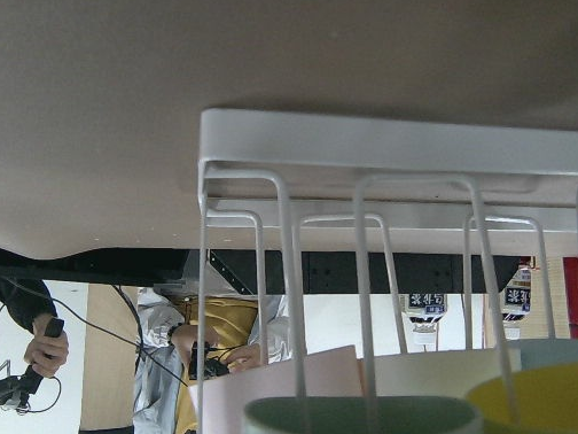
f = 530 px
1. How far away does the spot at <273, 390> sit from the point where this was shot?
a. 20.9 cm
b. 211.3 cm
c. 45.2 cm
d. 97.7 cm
a. 20.9 cm
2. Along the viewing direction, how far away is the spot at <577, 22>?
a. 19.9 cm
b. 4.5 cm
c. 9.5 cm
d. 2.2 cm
c. 9.5 cm
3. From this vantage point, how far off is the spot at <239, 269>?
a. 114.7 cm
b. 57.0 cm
b. 57.0 cm
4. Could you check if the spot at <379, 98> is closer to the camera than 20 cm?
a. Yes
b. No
a. Yes
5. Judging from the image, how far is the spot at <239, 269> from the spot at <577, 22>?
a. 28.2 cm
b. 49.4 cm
b. 49.4 cm
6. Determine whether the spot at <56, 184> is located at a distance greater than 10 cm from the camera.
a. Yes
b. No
a. Yes
